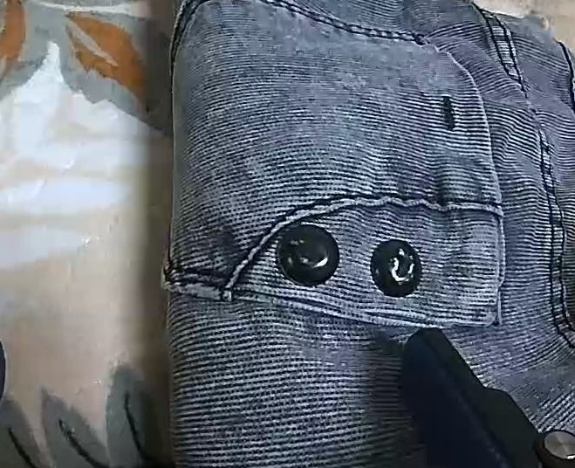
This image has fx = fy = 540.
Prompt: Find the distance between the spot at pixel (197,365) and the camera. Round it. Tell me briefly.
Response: The distance from the camera to the spot at pixel (197,365) is 12 centimetres.

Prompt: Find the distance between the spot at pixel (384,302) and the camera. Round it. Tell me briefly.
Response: The distance from the camera to the spot at pixel (384,302) is 13 centimetres.

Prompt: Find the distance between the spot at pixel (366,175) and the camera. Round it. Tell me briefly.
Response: The distance from the camera to the spot at pixel (366,175) is 14 centimetres.

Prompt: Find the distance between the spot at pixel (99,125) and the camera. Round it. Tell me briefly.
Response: The distance from the camera to the spot at pixel (99,125) is 18 centimetres.

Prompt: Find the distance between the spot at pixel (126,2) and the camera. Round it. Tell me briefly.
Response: The distance from the camera to the spot at pixel (126,2) is 22 centimetres.

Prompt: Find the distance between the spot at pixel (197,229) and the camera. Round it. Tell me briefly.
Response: The distance from the camera to the spot at pixel (197,229) is 13 centimetres.

